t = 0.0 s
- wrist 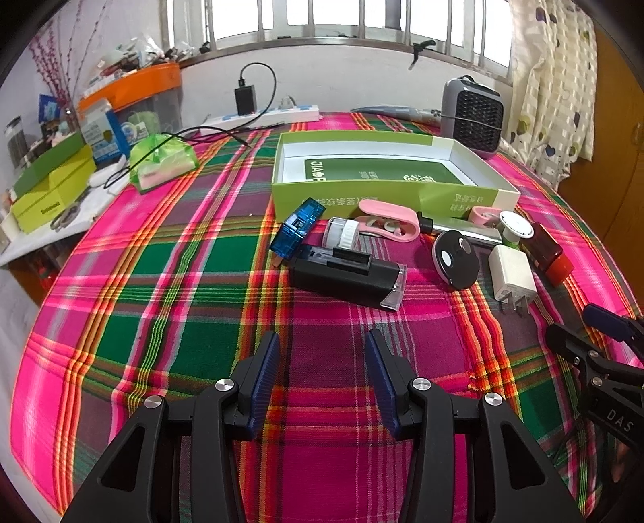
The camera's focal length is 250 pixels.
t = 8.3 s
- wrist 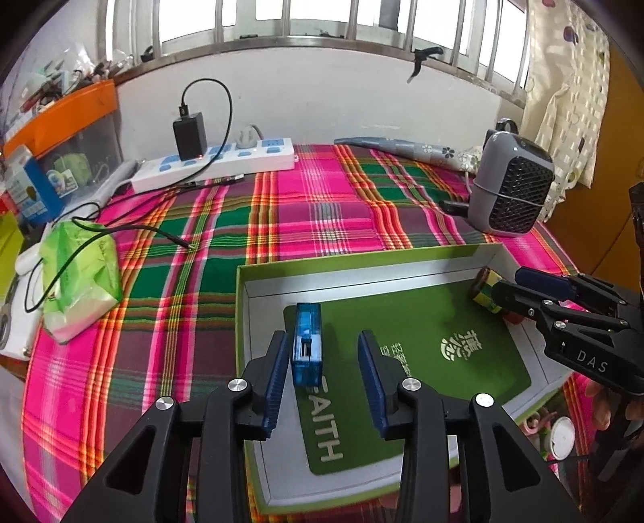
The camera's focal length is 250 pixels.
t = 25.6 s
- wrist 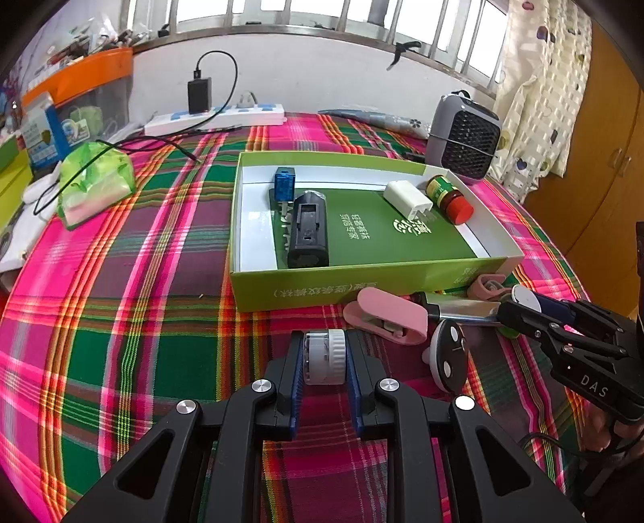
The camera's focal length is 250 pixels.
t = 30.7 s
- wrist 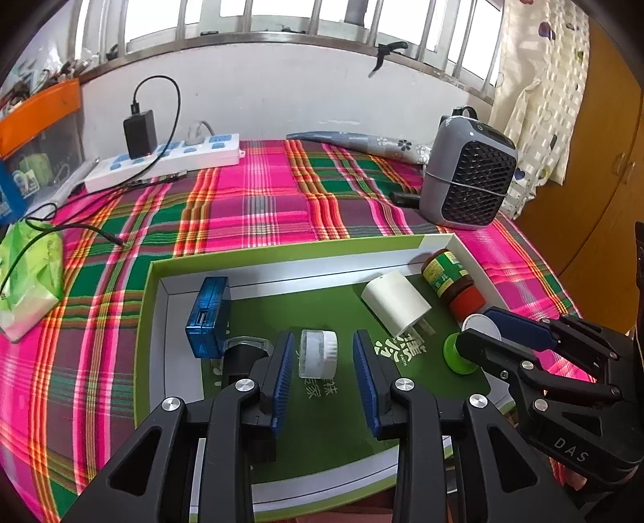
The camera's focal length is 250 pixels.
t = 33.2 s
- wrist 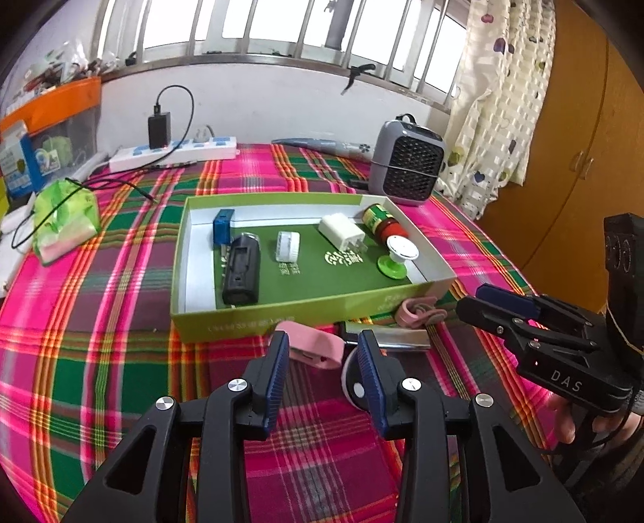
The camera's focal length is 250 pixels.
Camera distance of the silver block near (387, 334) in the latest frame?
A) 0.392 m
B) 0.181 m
B
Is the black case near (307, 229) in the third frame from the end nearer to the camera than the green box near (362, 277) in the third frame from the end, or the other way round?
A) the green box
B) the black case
A
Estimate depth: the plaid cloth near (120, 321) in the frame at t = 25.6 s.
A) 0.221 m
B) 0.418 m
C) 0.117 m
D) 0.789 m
C
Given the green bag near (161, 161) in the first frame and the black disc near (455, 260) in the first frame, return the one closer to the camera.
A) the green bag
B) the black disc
B
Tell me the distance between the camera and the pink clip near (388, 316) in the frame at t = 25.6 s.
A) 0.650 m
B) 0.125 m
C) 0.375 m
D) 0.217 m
B
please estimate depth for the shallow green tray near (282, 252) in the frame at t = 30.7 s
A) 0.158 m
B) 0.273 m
A
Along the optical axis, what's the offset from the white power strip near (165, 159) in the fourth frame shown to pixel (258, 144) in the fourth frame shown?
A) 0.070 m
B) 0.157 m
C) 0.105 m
C
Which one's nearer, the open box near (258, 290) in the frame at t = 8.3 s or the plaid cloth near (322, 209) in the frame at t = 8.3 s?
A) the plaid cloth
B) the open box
B
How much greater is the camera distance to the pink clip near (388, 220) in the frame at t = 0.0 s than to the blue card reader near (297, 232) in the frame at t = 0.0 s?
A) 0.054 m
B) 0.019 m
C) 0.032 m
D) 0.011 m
C
